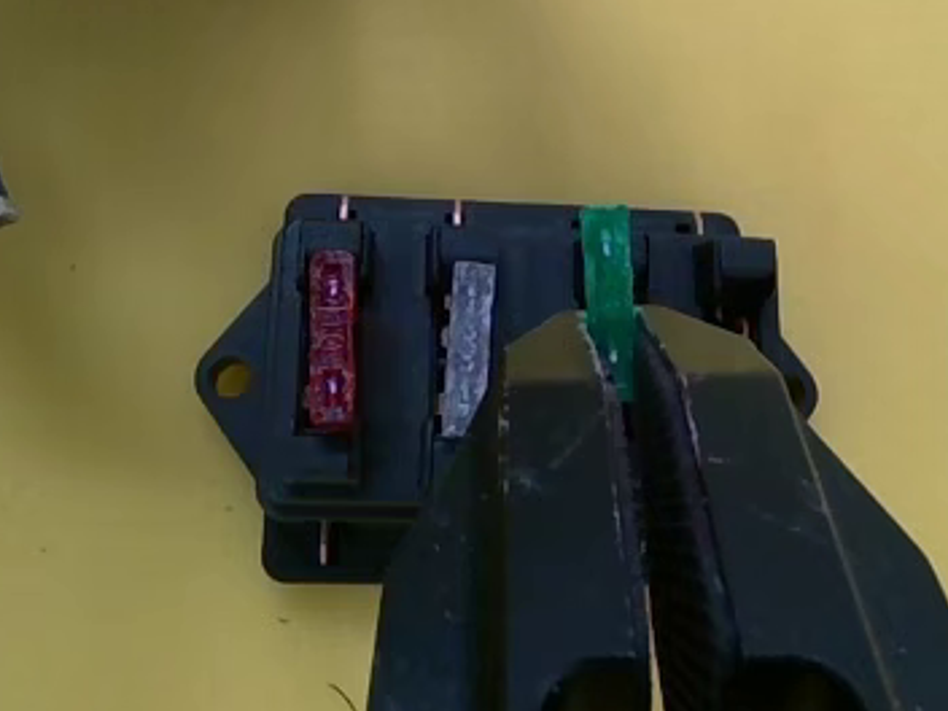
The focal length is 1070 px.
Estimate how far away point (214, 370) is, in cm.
13.2
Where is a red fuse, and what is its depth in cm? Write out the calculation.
Location: (327, 340)
Opposite edges: (330, 432), (334, 252)
Apparent size = √((334 - 330)² + (432 - 252)²) = 180 px
True size ≈ 2.1 cm
Depth = focal length · true size / apparent size = 1070 · 2.1 / 180 = 12.5 cm
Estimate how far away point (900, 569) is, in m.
0.07
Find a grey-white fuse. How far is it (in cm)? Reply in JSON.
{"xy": [461, 348], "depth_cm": 13.0}
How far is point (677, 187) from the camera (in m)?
0.16
